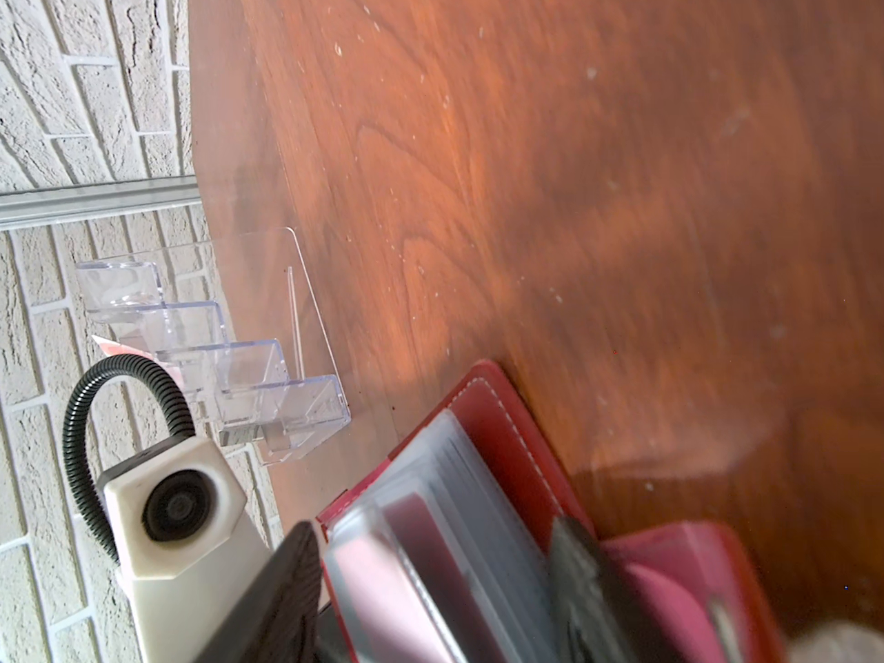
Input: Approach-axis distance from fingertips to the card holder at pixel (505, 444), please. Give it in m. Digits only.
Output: 0.018
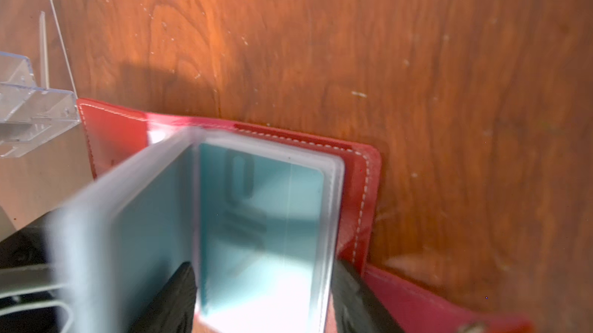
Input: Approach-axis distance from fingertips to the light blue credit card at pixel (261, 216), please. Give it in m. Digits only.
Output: 0.015
